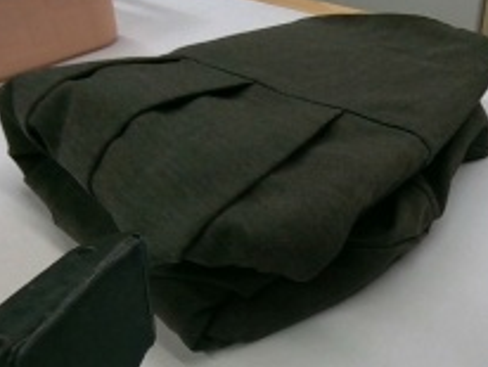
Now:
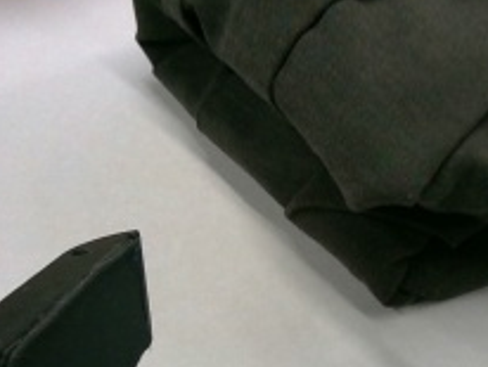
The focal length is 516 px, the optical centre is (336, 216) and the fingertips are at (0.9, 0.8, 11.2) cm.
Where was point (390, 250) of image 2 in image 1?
[191, 303]
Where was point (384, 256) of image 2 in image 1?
[187, 309]
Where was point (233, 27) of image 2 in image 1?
[65, 140]
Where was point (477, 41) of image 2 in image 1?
[252, 135]
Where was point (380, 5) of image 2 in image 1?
[179, 115]
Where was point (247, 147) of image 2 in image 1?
[88, 234]
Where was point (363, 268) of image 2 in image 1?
[172, 321]
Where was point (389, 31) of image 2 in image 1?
[180, 134]
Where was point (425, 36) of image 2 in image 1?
[207, 135]
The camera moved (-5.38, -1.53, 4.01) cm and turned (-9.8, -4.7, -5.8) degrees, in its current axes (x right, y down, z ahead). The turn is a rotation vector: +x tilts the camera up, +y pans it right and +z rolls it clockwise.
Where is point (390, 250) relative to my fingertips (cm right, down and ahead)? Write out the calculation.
Same point in image 1: (191, 303)
Lens distortion: small
Without the rotation = (191, 303) rotated by (9.8, 4.7, 5.8) degrees = (234, 201)
Shift in x = 234 - 390 = -156 px
Pixels from centre = 234 - 336 = -102 px
Depth = (focal length * move right - pixels from centre * move ahead) / shift = (516 * (-5.38) - (-102) * 4.01) / (-156) = (-2776.08 - (-409.02)) / (-156) = -2367.06 / (-156) = 15.2 cm
Right of the camera = (x - centre x) * depth / focal length = (390 - 336) * 15.2 / 516 = 1.6 cm
Down from the camera = (y - centre y) * depth / focal length = (250 - 216) * 15.2 / 516 = 1.0 cm
Offset = (right, down, depth) - fingertips = (1.6, 1.0, 15.2) - (0.9, 0.8, 11.2) = (0.7, 0.2, 4.0) cm
Is that point where the fingertips would close? no
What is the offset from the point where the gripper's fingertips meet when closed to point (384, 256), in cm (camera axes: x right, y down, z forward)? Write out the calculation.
Same point in image 1: (187, 309)
Lens distortion: small
Without the rotation = (187, 309) rotated by (9.8, 4.7, 5.8) degrees = (230, 206)
Shift in x = 230 - 384 = -154 px
Pixels from centre = 230 - 336 = -106 px
Depth = (focal length * move right - pixels from centre * move ahead) / shift = (516 * (-5.38) - (-106) * 4.01) / (-154) = (-2776.08 - (-425.06)) / (-154) = -2351.02 / (-154) = 15.3 cm
Right of the camera = (x - centre x) * depth / focal length = (384 - 336) * 15.3 / 516 = 1.4 cm
Down from the camera = (y - centre y) * depth / focal length = (256 - 216) * 15.3 / 516 = 1.2 cm
Offset = (right, down, depth) - fingertips = (1.4, 1.2, 15.3) - (0.9, 0.8, 11.2) = (0.5, 0.4, 4.1) cm
Is that point where the fingertips would close? no
